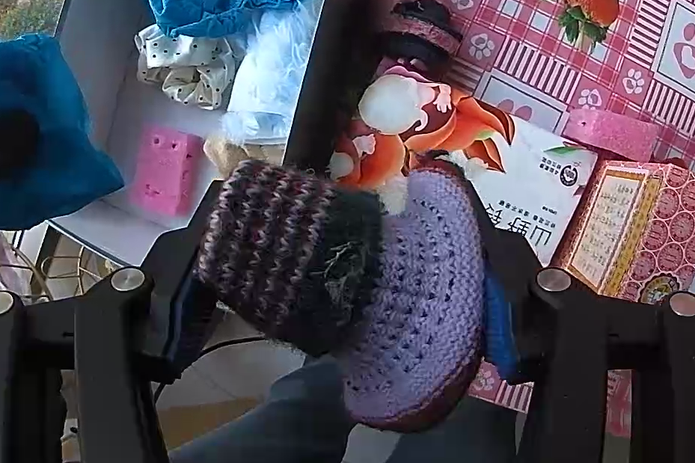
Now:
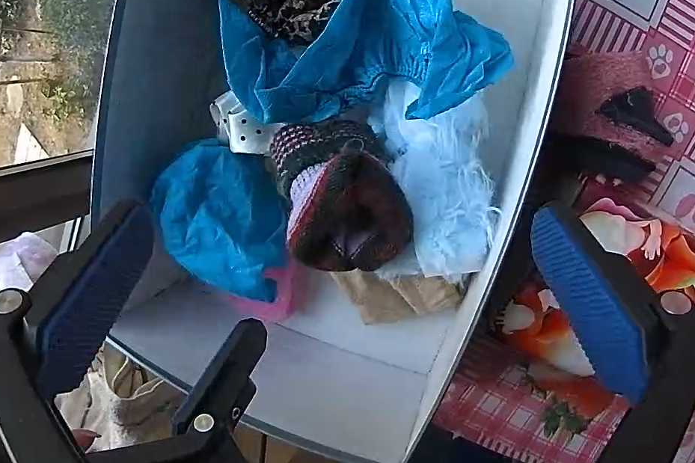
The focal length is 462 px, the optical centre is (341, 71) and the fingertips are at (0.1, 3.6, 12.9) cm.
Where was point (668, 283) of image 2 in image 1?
[464, 133]
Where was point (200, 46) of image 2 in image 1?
[136, 11]
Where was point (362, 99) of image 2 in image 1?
[233, 19]
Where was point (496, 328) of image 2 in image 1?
[324, 175]
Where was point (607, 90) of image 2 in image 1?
out of view
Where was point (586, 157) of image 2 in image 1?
[389, 46]
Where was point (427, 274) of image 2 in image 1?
[265, 135]
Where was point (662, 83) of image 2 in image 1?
[466, 12]
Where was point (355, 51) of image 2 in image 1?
out of view
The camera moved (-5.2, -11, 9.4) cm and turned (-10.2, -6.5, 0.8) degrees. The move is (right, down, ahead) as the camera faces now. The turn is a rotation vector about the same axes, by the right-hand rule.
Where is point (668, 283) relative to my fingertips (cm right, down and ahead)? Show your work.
In image 1: (464, 133)
Lens distortion: too large to triangulate
Estimated depth: about 16.1 cm
Right of the camera: about 15.5 cm
Down from the camera: about 10.1 cm
From the fingertips = (right, down, depth) - fingertips = (15.5, 10.1, 16.1) - (0.1, 3.6, 12.9) = (15.4, 6.5, 3.2) cm
Would closing now pinch that exact spot? no
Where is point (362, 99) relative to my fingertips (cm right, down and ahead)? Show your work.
In image 1: (233, 19)
Lens distortion: small
Corrected for the turn = (233, 19) rotated by (10.2, 6.5, -0.8) degrees = (283, -64)
Disparity in y = -64 - 99 = -163 px
Pixels from centre = -64 - 71 = -135 px
Depth = (focal length * move down - pixels from centre * move ahead) / disparity = (462 * (-11) - (-135) * 9.4) / (-163) = (-5082 - (-1269)) / (-163) = -3813 / (-163) = 23.4 cm
Right of the camera = (x - centre x) * depth / focal length = (362 - 341) * 23.4 / 462 = 1.1 cm
Down from the camera = (y - centre y) * depth / focal length = (99 - 71) * 23.4 / 462 = 1.4 cm
From the fingertips = (right, down, depth) - fingertips = (1.1, 1.4, 23.4) - (0.1, 3.6, 12.9) = (1.0, -2.2, 10.5) cm
Would closing now pinch that exact spot? no
